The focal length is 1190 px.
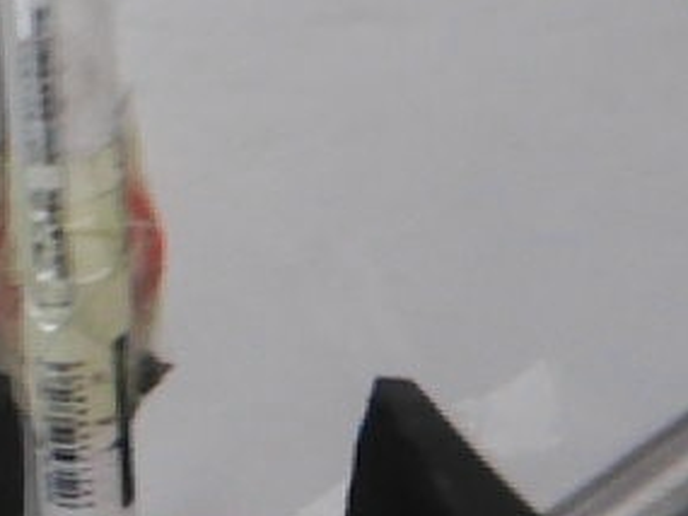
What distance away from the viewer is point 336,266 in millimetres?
212

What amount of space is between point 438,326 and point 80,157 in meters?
0.092

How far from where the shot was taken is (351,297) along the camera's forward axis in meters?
0.216

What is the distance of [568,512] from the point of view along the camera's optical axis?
0.258m

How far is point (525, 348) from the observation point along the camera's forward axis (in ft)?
0.786

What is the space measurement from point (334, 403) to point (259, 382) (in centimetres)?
1.7

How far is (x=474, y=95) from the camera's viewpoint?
214 millimetres

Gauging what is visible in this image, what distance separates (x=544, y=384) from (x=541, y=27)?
0.072m

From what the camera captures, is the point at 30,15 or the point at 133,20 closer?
the point at 30,15

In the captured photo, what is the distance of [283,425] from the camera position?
217mm

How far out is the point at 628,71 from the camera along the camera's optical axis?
229 mm

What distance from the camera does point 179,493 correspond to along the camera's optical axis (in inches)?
8.31

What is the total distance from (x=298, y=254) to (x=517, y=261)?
1.84 inches

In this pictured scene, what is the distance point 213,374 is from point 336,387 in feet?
0.082

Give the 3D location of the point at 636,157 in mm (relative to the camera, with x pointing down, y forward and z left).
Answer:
(-20, 237, -55)

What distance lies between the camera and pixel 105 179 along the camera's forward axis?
0.160m

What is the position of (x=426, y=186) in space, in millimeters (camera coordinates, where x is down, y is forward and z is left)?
(-13, 216, -15)

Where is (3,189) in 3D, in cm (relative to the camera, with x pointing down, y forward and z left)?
(-1.0, 16.6, 4.9)

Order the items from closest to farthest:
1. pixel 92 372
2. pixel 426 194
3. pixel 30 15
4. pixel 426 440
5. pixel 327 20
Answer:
pixel 426 440
pixel 30 15
pixel 92 372
pixel 327 20
pixel 426 194

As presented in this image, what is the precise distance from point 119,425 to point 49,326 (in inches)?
0.78

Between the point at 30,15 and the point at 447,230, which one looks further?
the point at 447,230

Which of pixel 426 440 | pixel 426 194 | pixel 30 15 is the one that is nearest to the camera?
pixel 426 440

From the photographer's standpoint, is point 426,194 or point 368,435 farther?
point 426,194
